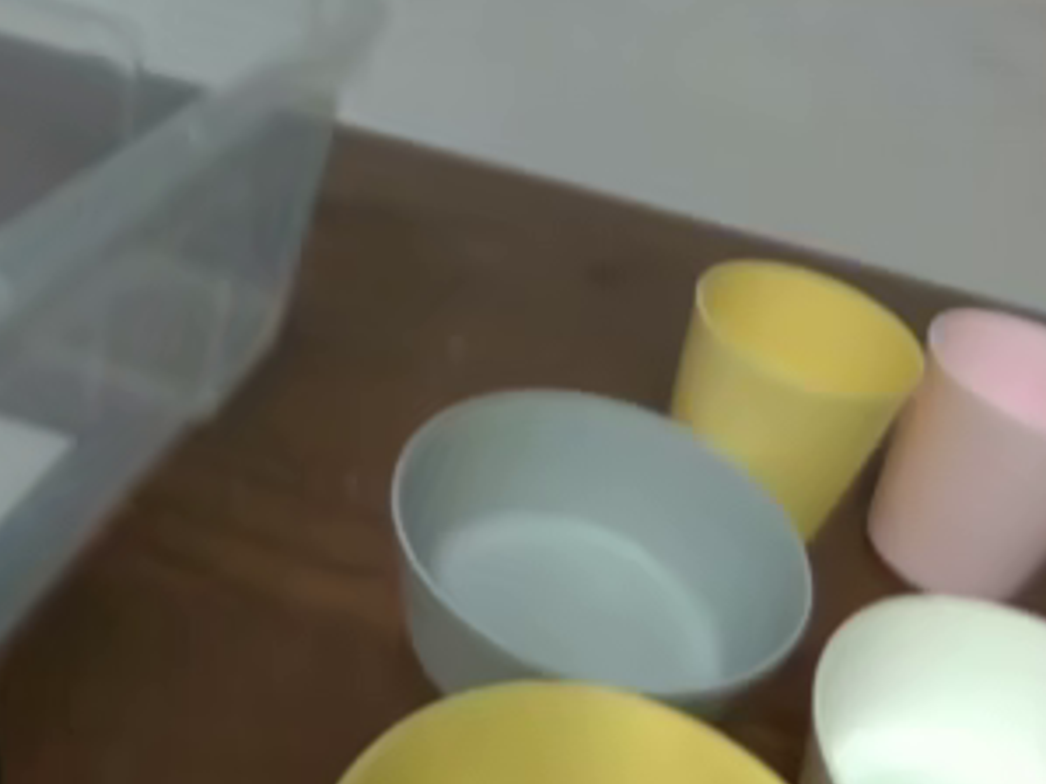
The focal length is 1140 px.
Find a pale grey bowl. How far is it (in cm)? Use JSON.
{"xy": [606, 554], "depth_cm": 36.8}
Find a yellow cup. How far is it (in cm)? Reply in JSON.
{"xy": [823, 404], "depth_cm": 33.6}
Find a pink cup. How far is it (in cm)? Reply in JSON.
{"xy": [1026, 425], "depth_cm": 34.0}
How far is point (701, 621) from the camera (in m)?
0.35
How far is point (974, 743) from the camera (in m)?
0.33
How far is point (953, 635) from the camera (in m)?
0.32
